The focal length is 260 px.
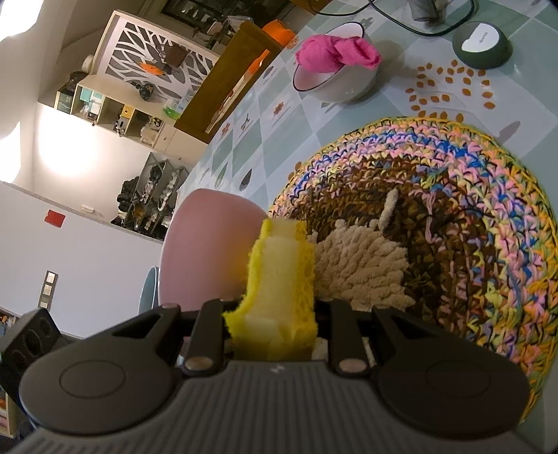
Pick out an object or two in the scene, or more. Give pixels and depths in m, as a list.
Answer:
- beige fluffy cloth (359, 265): 0.193 m
- sponge (279, 279): 0.092 m
- round multicoloured crochet mat (470, 226): 0.132 m

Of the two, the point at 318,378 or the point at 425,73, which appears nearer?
the point at 318,378

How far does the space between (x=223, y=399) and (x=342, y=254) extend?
179 mm

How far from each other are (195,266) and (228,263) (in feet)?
0.066

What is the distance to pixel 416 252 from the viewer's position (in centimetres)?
16.0

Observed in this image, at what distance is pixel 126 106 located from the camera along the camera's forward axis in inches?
84.64

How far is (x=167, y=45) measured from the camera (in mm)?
1932

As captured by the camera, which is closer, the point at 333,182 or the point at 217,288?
the point at 217,288

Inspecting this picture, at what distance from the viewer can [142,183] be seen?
2814mm

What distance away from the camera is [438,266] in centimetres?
14.4

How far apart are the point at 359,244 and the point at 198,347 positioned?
0.164 metres

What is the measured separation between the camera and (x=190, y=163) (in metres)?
2.760

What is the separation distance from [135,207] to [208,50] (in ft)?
6.815

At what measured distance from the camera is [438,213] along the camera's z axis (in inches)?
6.06

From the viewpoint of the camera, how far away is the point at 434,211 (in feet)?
0.518

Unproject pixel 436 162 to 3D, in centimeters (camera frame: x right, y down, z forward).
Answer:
(12.3, -5.0, 16.6)

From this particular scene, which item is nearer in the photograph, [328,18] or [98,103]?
[328,18]

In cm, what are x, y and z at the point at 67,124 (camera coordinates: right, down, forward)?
(-229.0, -113.9, 203.5)
